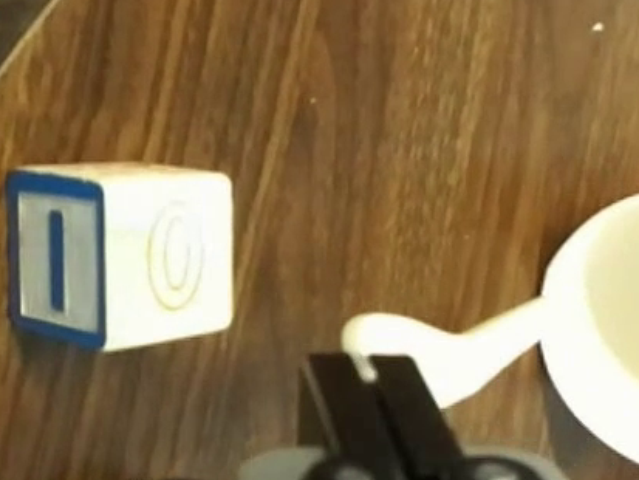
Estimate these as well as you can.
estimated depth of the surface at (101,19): 22.5 centimeters
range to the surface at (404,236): 31.5 centimeters
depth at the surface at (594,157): 40.1 centimeters
